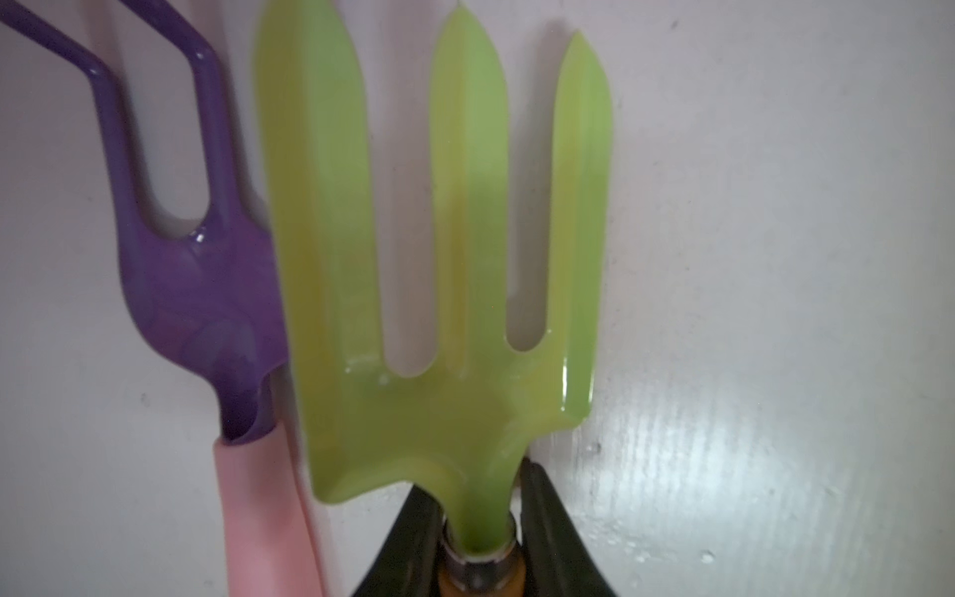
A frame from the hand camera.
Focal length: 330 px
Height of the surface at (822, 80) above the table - 0.0 cm.
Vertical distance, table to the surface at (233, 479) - 1.6 cm.
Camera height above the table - 8.7 cm.
